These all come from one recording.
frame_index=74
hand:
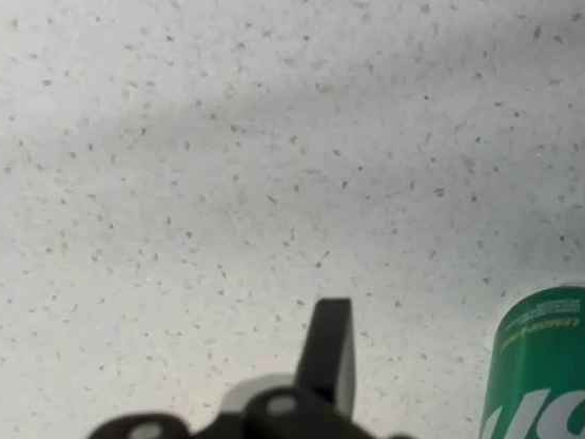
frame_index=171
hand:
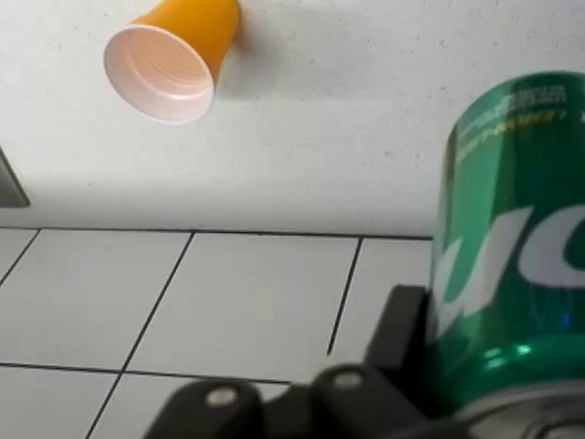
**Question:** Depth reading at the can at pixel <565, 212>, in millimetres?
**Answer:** The camera sees the can at pixel <565, 212> at a depth of 137 millimetres.

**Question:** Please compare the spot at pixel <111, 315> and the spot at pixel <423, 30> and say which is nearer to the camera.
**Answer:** Between the spot at pixel <111, 315> and the spot at pixel <423, 30>, the lens is nearest to the spot at pixel <423, 30>.

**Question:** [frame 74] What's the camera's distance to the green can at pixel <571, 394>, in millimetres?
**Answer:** The camera is separated from the green can at pixel <571, 394> by 196 millimetres.

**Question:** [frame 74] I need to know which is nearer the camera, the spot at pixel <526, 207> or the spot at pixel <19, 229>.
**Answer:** Comparing how far the spot at pixel <526, 207> and the spot at pixel <19, 229> are from the camera, the nearer is the spot at pixel <526, 207>.

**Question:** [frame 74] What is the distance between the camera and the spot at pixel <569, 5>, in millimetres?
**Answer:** The camera sees the spot at pixel <569, 5> at a depth of 207 millimetres.

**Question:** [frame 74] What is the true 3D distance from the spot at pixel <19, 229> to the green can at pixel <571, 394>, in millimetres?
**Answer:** The distance of the spot at pixel <19, 229> from the green can at pixel <571, 394> is about 213 millimetres.

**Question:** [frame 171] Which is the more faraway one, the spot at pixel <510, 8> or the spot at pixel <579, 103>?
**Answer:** Of the pair the spot at pixel <510, 8> and the spot at pixel <579, 103>, the one farther out is the spot at pixel <510, 8>.

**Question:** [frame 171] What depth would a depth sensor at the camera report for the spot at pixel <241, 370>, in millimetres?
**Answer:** The range from the camera to the spot at pixel <241, 370> is 767 millimetres.

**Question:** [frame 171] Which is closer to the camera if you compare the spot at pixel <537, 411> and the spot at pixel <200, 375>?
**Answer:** Of the spot at pixel <537, 411> and the spot at pixel <200, 375>, nearest the camera position is the spot at pixel <537, 411>.

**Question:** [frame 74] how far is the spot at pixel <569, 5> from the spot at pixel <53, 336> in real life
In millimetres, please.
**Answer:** The spot at pixel <53, 336> and the spot at pixel <569, 5> sit about 240 millimetres from each other.

